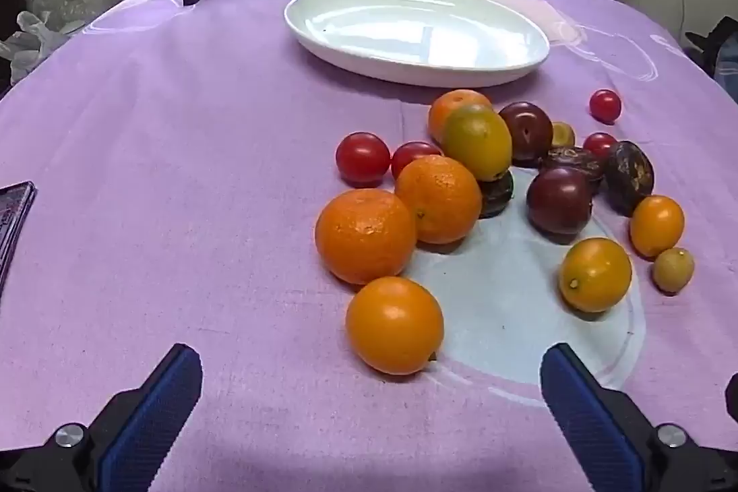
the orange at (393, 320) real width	37 mm.
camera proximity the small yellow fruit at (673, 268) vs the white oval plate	The small yellow fruit.
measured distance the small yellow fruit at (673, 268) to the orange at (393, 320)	169 mm.
